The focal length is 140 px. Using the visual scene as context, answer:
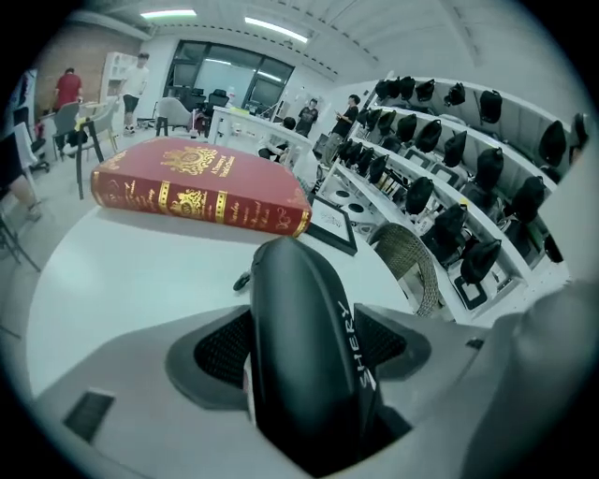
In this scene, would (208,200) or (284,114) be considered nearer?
(208,200)

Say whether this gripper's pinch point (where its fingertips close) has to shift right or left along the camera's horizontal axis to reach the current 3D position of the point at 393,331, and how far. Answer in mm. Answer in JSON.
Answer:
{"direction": "right", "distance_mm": 42}

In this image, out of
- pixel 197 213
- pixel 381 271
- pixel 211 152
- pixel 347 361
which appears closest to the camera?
pixel 347 361

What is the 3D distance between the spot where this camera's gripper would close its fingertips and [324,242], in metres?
0.129

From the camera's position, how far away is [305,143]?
1.024 meters

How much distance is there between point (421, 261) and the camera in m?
0.638

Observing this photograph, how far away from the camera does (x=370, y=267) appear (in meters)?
0.235

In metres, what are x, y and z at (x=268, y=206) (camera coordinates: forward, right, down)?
(0.152, -0.039, -0.035)

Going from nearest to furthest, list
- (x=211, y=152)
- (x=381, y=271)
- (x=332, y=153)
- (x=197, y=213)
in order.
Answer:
1. (x=197, y=213)
2. (x=211, y=152)
3. (x=381, y=271)
4. (x=332, y=153)

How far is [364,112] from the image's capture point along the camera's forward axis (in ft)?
3.742

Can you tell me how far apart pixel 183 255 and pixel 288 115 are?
443.5cm

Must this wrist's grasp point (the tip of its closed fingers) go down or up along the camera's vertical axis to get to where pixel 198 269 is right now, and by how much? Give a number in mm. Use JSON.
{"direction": "up", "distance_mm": 25}

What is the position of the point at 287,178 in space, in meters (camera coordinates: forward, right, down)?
(0.233, -0.026, -0.103)

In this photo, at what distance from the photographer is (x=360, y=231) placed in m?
1.590

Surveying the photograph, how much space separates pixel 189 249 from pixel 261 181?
124 mm

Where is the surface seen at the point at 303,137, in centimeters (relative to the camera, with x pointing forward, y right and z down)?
(103.3, 0.6, -83.2)

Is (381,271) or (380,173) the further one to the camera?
(380,173)

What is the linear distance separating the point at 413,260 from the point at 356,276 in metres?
0.707

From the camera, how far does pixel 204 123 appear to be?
3.254ft

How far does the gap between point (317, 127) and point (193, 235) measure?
466.5cm

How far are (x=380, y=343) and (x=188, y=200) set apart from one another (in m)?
0.199

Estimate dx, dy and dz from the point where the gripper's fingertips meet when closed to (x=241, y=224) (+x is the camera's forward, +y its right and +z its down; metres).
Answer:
(0.044, -0.079, -0.069)

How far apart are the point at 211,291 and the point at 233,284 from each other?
19 mm

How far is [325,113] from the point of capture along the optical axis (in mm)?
3233

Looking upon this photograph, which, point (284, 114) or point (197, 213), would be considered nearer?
point (197, 213)

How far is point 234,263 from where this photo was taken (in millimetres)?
128

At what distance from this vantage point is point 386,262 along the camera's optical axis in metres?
0.688
